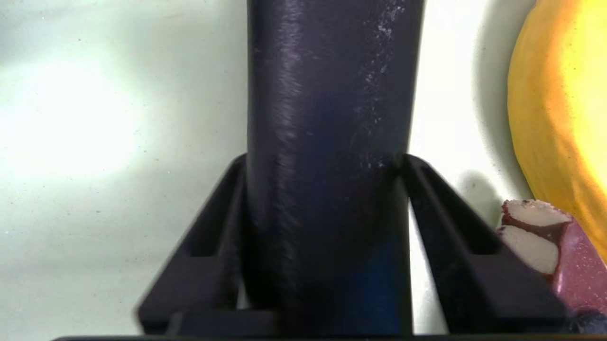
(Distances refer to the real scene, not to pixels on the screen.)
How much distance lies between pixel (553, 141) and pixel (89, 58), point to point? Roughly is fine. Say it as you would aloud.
Twenty centimetres.

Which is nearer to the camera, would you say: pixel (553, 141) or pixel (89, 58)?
Pixel (553, 141).

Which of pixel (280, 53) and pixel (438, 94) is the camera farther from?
Pixel (438, 94).

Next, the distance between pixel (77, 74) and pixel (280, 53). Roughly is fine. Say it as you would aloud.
Eleven centimetres.

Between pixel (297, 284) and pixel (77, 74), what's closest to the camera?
Pixel (297, 284).

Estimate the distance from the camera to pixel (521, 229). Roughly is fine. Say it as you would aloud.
Twelve centimetres.

